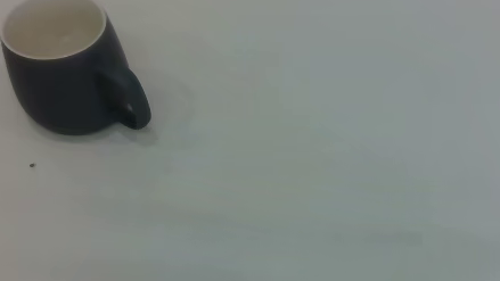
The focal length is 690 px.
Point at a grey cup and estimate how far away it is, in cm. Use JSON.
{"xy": [65, 84], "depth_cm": 54.0}
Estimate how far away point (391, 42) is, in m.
0.67
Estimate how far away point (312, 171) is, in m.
0.59
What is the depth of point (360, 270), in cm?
53.9
